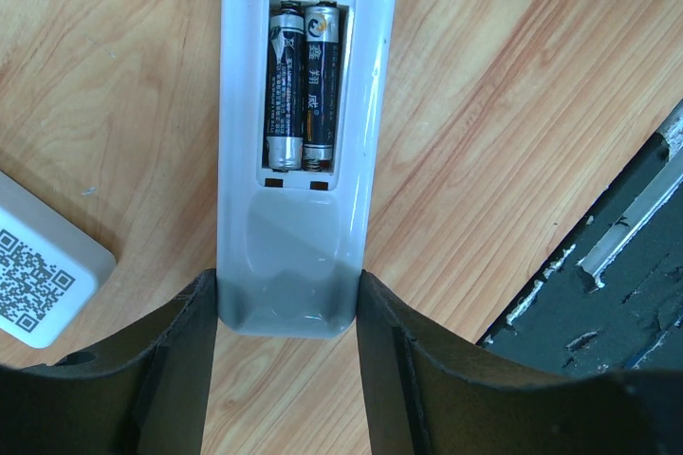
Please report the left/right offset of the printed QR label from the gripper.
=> left: 0.085 meters
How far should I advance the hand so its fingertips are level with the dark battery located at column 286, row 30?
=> 0.033 meters
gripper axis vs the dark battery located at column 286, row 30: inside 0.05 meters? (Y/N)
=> N
